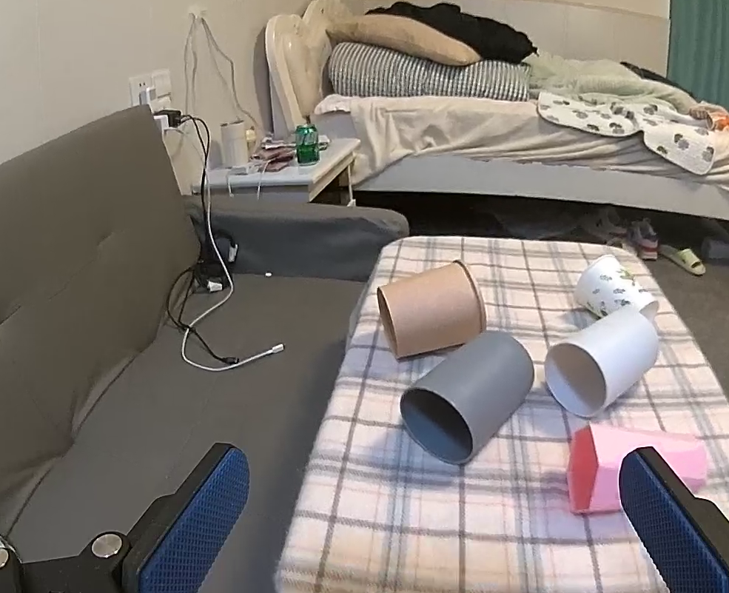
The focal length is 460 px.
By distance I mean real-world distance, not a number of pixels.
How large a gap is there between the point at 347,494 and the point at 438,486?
6.9 cm

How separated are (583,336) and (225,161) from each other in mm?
1251

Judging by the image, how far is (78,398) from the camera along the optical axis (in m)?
0.678

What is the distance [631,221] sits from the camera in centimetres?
172.2

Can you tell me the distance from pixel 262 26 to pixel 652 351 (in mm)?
1714

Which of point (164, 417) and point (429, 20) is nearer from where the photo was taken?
point (164, 417)

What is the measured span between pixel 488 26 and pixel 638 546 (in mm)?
1959

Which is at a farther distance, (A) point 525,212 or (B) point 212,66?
(A) point 525,212

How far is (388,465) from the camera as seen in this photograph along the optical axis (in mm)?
341

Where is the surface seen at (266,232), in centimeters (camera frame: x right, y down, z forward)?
(-23.1, -14.9, 103.8)

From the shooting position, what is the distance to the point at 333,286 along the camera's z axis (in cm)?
99.6

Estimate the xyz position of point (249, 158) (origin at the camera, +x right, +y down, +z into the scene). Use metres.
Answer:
(-0.369, -0.431, 1.362)

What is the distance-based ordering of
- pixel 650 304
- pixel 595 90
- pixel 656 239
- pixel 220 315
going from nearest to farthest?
pixel 650 304 → pixel 220 315 → pixel 656 239 → pixel 595 90

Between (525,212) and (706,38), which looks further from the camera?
(706,38)

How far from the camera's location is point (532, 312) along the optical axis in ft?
1.659

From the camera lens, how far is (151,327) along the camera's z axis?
87.7 centimetres

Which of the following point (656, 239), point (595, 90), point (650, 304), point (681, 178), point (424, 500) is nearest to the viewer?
point (424, 500)

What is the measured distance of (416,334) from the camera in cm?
42.0

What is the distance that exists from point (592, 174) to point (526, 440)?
144.4cm

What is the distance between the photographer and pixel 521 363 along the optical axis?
35.0cm

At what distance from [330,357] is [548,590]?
590 mm

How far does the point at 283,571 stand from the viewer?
10.46 inches

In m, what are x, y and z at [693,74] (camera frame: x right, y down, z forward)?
(2.208, -1.616, 2.279)
